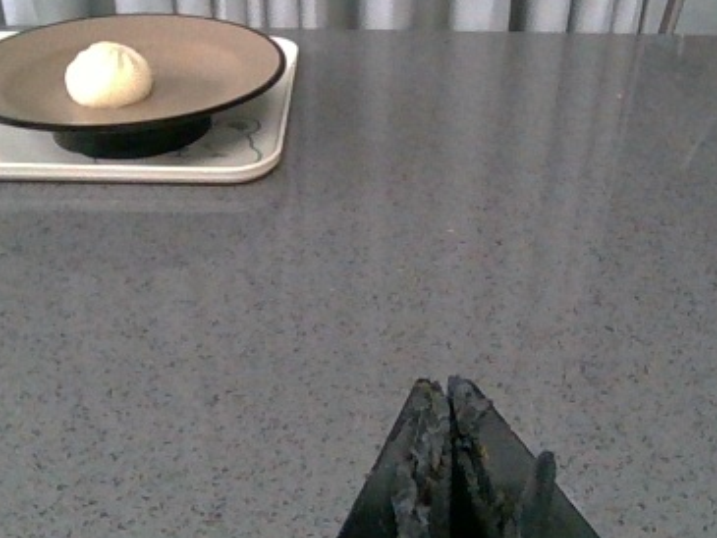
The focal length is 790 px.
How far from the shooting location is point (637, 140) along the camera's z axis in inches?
22.29

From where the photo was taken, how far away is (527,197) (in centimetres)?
49.3

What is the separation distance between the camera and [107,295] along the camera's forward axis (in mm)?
400

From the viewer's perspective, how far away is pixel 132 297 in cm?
39.8

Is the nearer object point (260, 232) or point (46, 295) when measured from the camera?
point (46, 295)

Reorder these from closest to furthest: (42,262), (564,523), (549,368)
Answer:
(564,523) < (549,368) < (42,262)

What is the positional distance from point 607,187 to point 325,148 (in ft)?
0.63

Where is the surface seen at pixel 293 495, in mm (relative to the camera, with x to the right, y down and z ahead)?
(-24, 85, 298)

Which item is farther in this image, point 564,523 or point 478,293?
point 478,293

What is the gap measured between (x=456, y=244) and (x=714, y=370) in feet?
0.49

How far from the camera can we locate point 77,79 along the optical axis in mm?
529

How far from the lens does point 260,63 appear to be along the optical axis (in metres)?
0.57

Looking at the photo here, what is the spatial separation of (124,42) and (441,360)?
1.341 ft

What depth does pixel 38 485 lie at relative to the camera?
0.30 meters

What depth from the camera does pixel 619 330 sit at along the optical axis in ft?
1.26

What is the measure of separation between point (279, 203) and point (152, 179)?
8.5cm

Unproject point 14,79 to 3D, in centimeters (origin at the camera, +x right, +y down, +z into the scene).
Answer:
(-24.3, -13.4, 54.4)

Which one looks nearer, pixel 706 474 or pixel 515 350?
pixel 706 474

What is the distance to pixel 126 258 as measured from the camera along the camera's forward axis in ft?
1.40

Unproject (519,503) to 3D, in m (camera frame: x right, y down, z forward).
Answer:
(0.015, 0.022, 0.075)

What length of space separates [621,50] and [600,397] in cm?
48.8

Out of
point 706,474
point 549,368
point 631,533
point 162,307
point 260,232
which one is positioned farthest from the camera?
point 260,232

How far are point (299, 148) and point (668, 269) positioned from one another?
258 mm
